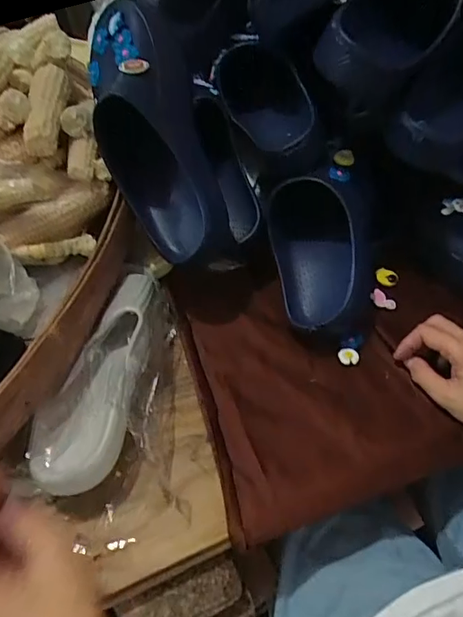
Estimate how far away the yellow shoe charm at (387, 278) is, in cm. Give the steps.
Endpoints: (375, 277), (398, 277)
Real size ≈ 2.8 cm
Size in the image = 398 - 375 = 23 px
Focal length ≈ 480 px
Distance = focal length * real size / size in the image = 480 * 2.8 / 23 = 58.4 cm
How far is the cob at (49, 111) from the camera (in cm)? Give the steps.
Endpoints: (54, 64), (35, 157)
Real size ≈ 10.3 cm
Size in the image = sqrt((54 - 35)^2 + (157 - 64)^2) = 95 px
Distance = focal length * real size / size in the image = 480 * 10.3 / 95 = 52.0 cm
